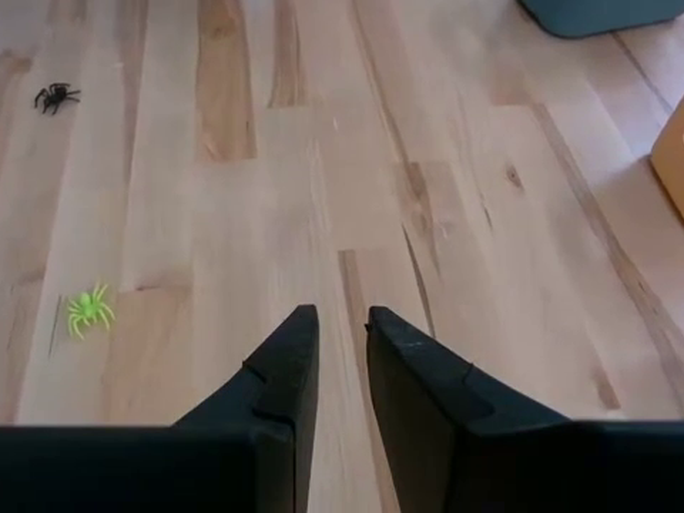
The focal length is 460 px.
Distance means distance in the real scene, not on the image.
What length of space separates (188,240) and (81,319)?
7.6 cm

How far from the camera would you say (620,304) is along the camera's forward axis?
278mm

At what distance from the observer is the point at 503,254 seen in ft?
0.95

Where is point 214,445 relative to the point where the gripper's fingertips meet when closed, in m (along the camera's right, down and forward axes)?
(-0.012, -0.004, -0.075)

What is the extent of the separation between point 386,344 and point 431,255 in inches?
8.02

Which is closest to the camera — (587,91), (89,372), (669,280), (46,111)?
(89,372)

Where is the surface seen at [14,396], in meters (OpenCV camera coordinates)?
(-0.170, 0.073, 0.227)

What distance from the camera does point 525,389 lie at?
24.9 cm

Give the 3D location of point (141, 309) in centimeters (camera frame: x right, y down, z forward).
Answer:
(-11.4, 3.0, 25.6)

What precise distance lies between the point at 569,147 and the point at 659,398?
17.4 centimetres

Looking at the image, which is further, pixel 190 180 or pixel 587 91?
pixel 587 91

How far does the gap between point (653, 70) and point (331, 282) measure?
32.4 centimetres

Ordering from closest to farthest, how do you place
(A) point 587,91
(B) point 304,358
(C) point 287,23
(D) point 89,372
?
(B) point 304,358
(D) point 89,372
(A) point 587,91
(C) point 287,23

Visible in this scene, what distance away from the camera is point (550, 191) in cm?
31.8

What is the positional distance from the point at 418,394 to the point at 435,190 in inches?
9.88

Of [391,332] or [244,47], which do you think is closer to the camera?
[391,332]

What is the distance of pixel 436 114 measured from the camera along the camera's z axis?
0.35 m

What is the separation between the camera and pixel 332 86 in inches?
14.15

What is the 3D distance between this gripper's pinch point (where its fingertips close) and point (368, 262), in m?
0.17

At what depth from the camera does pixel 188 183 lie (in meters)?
0.30

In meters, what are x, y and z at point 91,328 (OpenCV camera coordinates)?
(-0.140, 0.040, 0.249)

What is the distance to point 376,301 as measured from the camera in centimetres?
26.9

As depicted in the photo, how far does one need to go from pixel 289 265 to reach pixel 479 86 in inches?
8.45

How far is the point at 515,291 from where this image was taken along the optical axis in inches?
10.94

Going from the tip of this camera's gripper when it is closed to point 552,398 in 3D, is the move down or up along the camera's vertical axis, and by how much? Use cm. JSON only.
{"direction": "down", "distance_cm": 5.5}

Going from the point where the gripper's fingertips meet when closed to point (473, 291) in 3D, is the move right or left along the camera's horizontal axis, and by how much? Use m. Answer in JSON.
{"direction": "right", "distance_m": 0.074}

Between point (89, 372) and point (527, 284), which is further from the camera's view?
point (527, 284)
